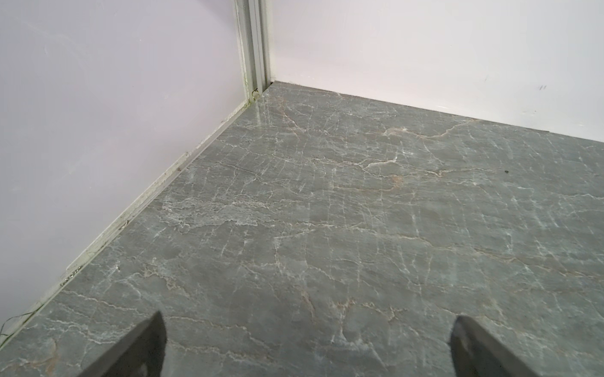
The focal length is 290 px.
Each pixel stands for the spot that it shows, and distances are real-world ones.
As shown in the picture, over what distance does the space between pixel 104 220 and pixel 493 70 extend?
472mm

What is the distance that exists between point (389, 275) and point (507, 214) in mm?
135

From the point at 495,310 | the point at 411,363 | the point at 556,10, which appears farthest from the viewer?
the point at 556,10

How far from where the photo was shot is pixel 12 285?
212 mm

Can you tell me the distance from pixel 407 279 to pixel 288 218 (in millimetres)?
110

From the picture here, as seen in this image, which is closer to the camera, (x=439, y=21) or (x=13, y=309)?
(x=13, y=309)

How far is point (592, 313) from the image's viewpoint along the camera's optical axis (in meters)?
0.209

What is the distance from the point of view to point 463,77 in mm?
380

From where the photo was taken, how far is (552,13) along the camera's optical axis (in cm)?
31.5

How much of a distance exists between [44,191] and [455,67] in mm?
457

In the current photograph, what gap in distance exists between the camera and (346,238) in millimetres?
253

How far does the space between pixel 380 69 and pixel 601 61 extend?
245mm

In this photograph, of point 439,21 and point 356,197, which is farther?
point 439,21

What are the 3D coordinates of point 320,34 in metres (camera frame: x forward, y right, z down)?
(0.417, 0.028, -0.214)

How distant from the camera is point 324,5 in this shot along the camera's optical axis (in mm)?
393

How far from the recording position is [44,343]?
19.8 cm

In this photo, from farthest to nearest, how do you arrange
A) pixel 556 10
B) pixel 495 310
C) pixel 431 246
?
pixel 556 10 > pixel 431 246 > pixel 495 310

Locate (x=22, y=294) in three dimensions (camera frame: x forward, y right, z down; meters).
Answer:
(0.218, -0.209, 0.074)

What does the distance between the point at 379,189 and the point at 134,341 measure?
0.249 meters

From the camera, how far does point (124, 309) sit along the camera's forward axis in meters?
0.213

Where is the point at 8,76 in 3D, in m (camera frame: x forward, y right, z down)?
(0.189, -0.197, -0.071)

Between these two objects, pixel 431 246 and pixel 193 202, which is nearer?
pixel 431 246

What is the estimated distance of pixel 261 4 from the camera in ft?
1.362
